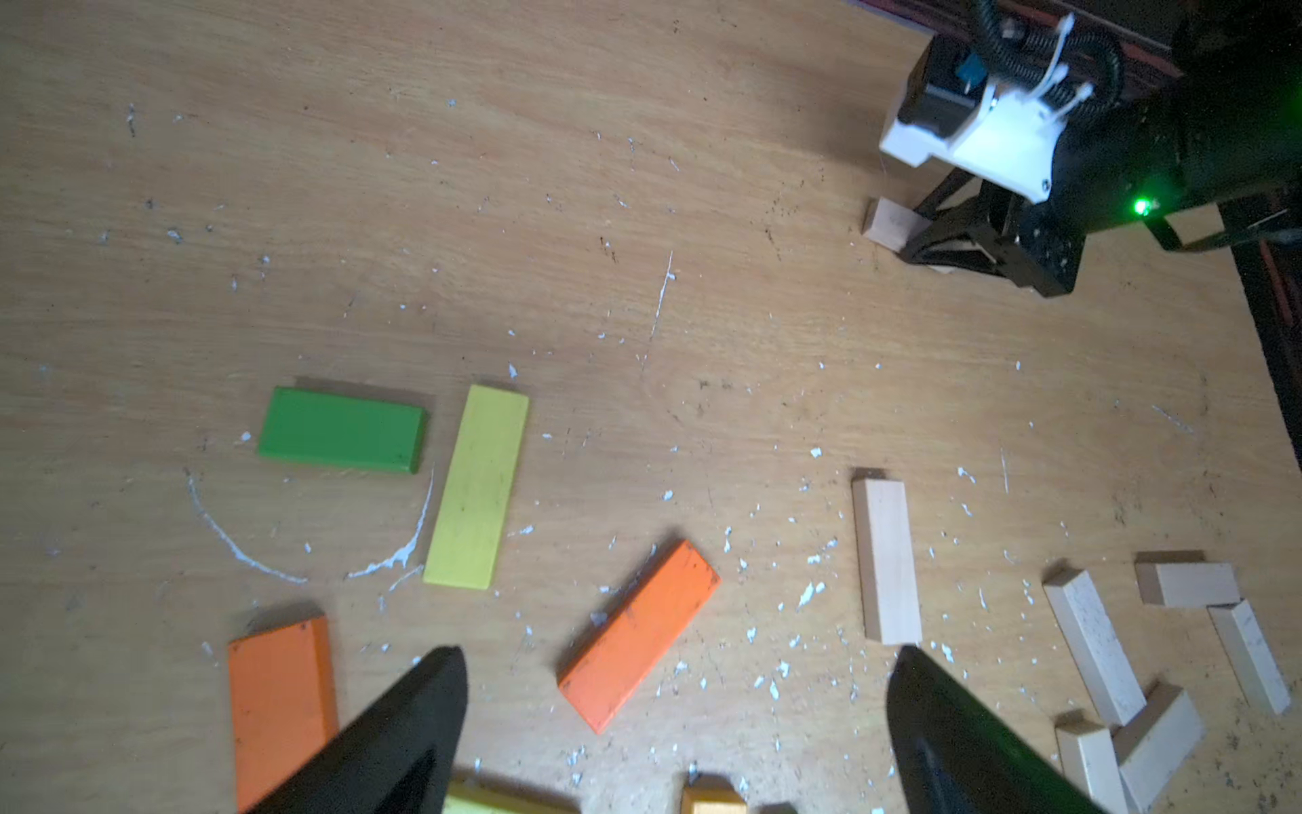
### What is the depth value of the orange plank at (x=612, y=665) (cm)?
about 21.8 cm

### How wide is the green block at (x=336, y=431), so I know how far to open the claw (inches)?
about 1.2 in

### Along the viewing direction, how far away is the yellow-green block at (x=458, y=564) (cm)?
about 20.9 cm

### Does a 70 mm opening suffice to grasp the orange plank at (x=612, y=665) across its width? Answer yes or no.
yes

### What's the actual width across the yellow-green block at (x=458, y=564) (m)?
about 0.029 m

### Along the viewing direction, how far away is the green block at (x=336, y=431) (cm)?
about 20.6 cm

